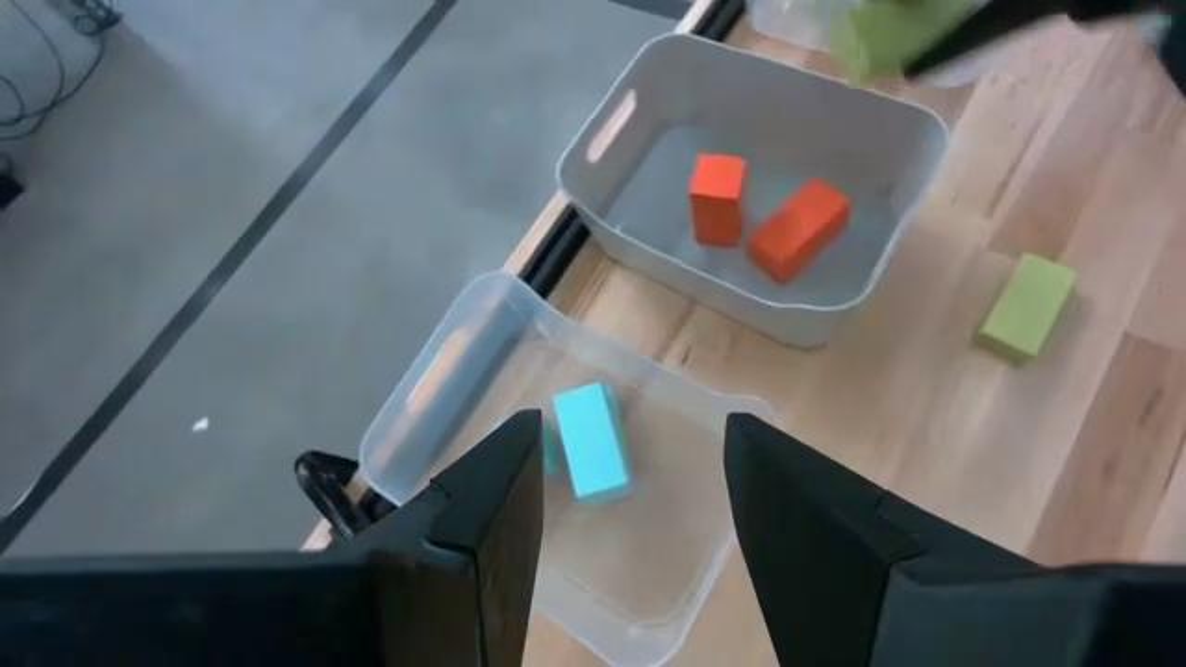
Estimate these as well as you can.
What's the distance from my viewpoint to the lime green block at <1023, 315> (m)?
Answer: ~0.34 meters
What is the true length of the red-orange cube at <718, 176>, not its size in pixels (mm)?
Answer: ~60 millimeters
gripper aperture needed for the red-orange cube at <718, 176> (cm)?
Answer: ~3 centimeters
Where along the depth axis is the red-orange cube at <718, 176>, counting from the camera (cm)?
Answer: ~36 centimeters
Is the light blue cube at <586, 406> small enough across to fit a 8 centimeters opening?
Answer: yep
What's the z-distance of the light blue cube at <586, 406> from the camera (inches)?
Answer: ~13 inches
